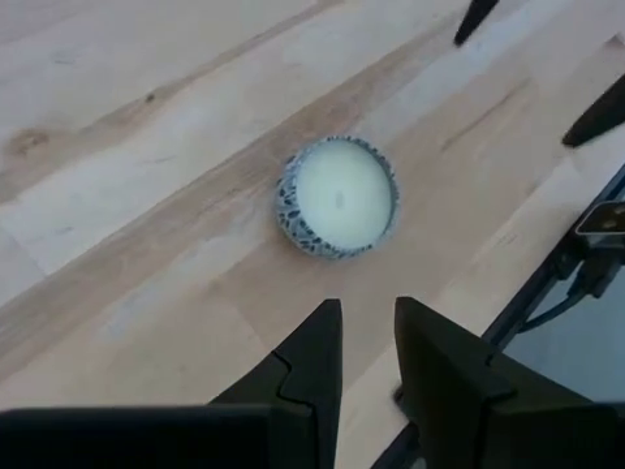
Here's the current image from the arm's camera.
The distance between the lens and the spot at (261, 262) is 22.5 cm.
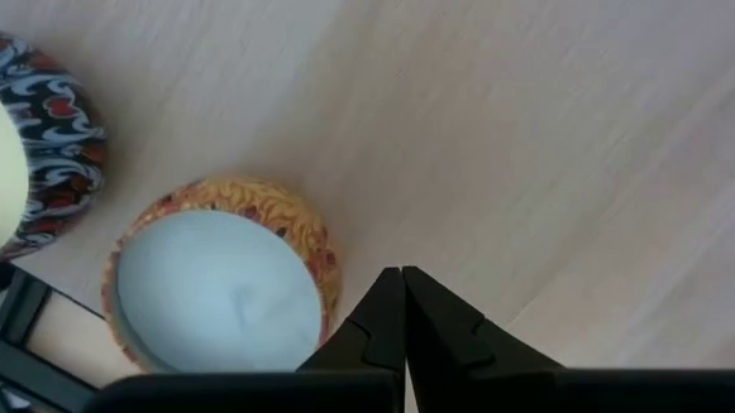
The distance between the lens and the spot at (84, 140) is 10.4 cm.
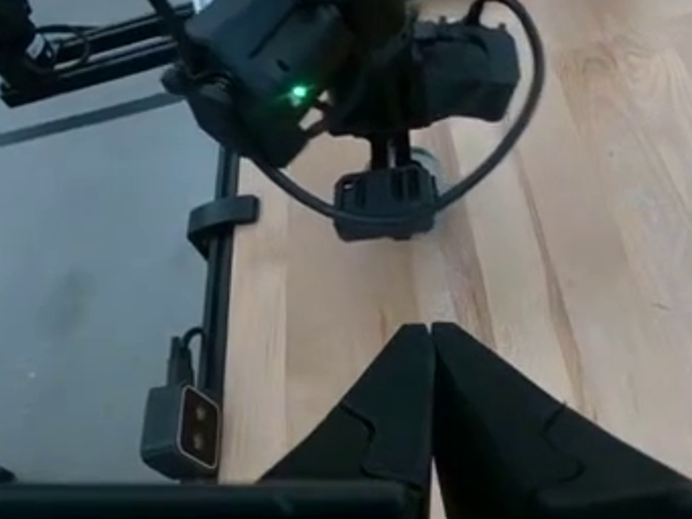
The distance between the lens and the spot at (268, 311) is 47.5 cm.
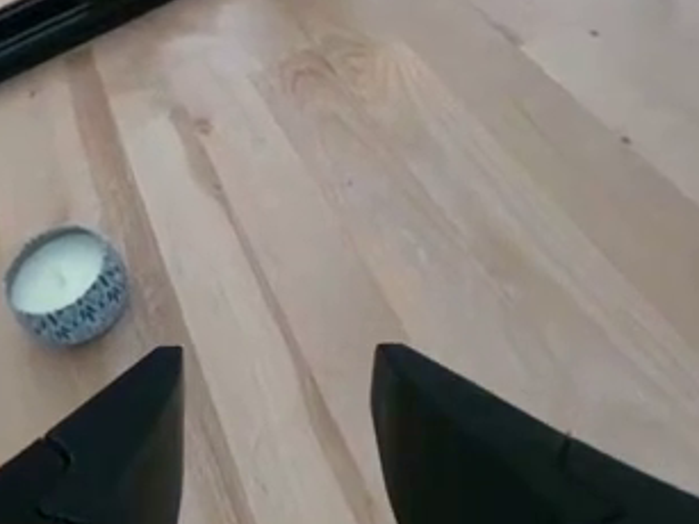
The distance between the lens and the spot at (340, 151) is 42.1 cm.
